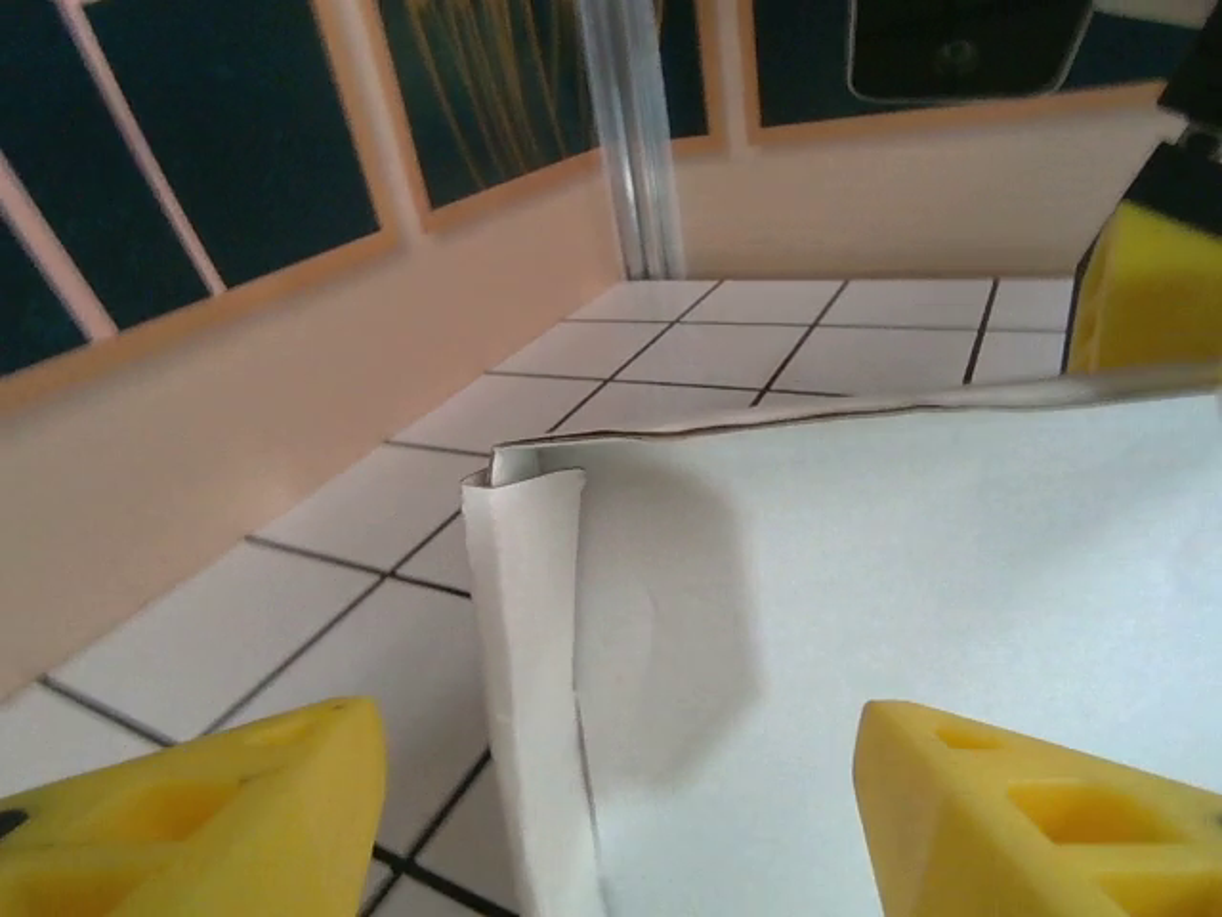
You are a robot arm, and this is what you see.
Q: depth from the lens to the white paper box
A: Approximately 127 millimeters
